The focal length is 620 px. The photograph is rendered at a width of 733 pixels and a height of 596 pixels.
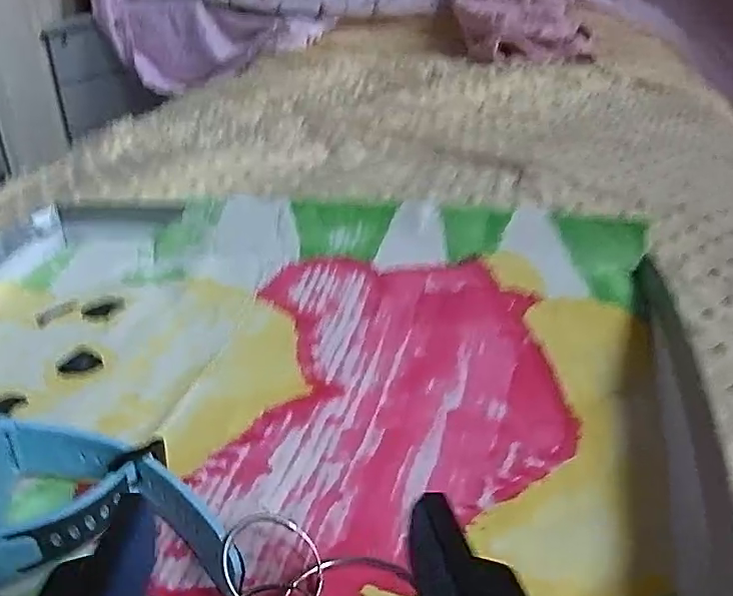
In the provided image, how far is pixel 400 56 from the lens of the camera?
0.951m

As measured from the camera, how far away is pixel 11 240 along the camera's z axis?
32.3 cm

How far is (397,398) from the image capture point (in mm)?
235

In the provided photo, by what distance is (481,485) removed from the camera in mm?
193

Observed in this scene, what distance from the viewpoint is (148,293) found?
11.99 inches

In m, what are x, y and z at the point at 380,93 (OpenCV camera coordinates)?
(0.021, -0.241, 0.701)

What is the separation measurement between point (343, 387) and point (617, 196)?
0.271 metres

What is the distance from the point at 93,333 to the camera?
0.908 ft

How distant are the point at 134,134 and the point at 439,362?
442 millimetres

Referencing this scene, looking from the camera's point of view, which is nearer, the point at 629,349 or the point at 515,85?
the point at 629,349

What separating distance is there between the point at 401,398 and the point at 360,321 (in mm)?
52

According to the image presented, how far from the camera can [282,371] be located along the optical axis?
0.250m

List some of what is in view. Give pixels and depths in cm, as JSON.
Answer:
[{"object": "tray", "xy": [697, 398], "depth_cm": 18.5}]

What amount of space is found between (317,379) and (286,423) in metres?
0.028

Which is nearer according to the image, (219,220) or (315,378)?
(315,378)

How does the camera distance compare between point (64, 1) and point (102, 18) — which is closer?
point (102, 18)

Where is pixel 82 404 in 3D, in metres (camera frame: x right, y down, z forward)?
(-0.116, 0.043, 0.231)

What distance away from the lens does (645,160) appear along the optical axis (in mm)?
476
